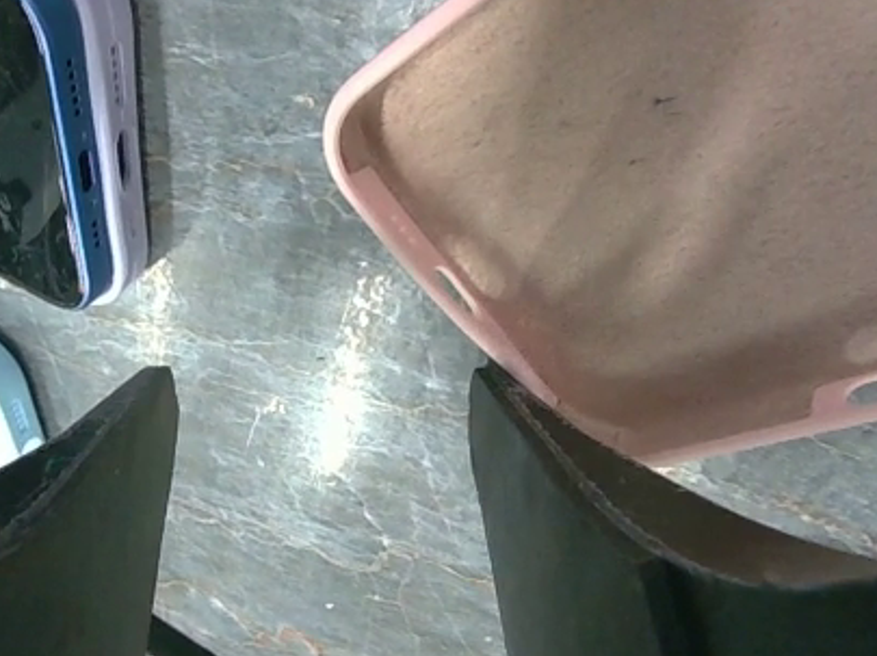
Suppose the phone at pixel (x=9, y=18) gets bumped rightward in the photo. Does that move it toward the centre?
yes
If the camera swivels sideways, in which direction, left or right, is the phone lost before it is ever centred?
right
